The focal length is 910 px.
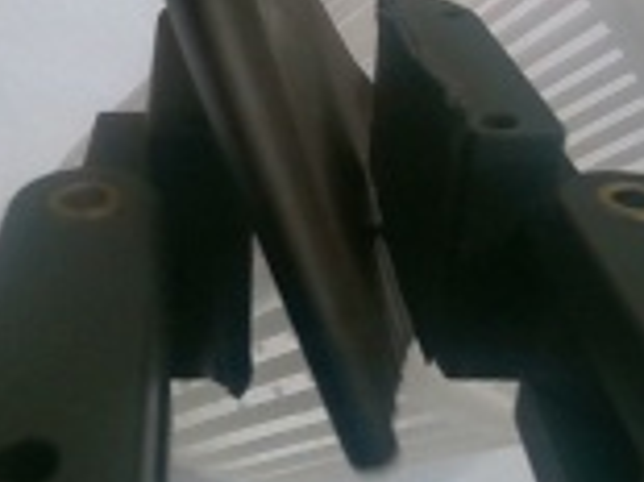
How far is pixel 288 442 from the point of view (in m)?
0.184

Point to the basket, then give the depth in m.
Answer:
[592,47], 0.226 m

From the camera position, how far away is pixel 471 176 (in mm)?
85

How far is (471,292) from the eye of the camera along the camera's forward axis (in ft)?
0.303

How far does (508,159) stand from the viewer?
0.085 meters

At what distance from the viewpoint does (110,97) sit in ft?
0.726

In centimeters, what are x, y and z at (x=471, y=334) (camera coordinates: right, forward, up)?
(1.5, 9.5, -0.9)

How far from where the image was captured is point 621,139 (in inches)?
8.86

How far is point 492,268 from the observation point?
9.1 cm

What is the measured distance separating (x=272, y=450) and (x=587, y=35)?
12.7cm

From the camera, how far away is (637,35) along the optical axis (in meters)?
0.220

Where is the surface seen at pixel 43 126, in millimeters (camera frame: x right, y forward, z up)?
(-65, 205, 27)
